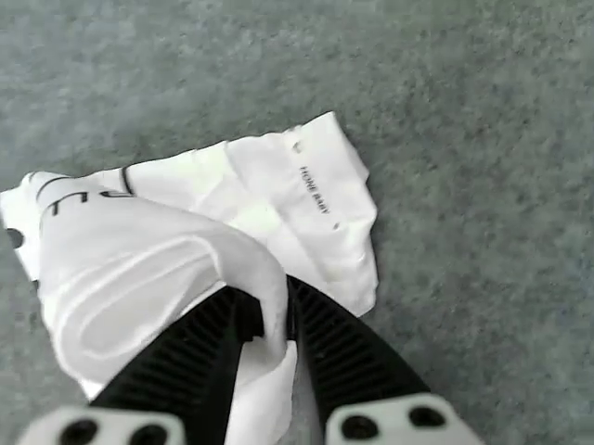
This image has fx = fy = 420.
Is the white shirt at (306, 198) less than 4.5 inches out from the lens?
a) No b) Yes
a
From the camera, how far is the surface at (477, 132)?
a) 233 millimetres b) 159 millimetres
a
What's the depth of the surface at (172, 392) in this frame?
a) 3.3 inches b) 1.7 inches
a
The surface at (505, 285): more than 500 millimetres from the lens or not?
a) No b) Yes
a
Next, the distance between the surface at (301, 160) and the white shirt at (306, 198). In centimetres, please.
2.0 centimetres.
